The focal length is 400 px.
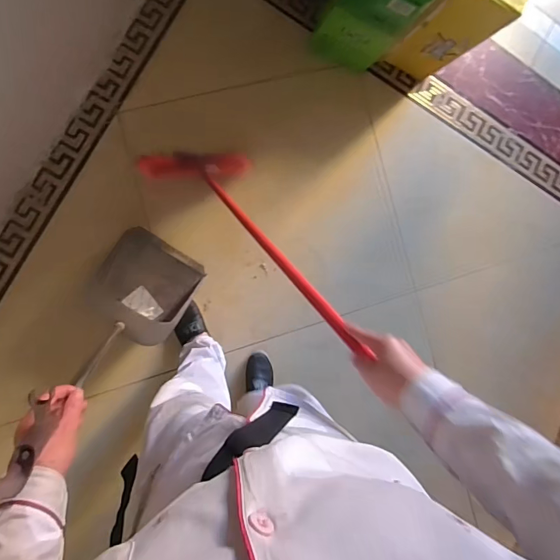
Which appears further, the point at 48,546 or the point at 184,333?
the point at 184,333

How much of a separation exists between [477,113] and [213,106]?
92.7cm

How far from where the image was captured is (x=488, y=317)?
150.9 cm

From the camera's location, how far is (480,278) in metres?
1.515

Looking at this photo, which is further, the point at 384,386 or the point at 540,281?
the point at 540,281

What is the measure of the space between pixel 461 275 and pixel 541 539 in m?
1.233

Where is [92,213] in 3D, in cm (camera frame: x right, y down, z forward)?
(-58.8, -21.1, 119.8)

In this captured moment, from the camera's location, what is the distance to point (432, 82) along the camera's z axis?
54.80 inches

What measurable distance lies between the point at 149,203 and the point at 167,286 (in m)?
0.260

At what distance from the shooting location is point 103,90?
1.129 meters

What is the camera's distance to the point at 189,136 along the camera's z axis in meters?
1.376

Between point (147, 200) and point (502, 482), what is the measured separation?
1.082 meters

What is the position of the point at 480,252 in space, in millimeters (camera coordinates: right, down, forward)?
(721, -111, 1526)

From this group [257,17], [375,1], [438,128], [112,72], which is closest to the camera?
[375,1]

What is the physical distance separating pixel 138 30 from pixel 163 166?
1.549 ft

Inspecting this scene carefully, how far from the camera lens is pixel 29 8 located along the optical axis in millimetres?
1035

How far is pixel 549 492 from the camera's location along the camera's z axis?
36.8 cm

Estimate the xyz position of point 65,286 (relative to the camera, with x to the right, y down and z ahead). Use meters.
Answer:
(-0.659, 0.017, 1.191)

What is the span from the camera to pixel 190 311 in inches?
47.65

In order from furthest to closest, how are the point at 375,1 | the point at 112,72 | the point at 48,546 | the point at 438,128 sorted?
the point at 438,128, the point at 112,72, the point at 375,1, the point at 48,546

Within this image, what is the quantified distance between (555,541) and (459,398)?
12.6cm

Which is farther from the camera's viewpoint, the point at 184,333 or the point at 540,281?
the point at 540,281

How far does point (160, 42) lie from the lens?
1188mm
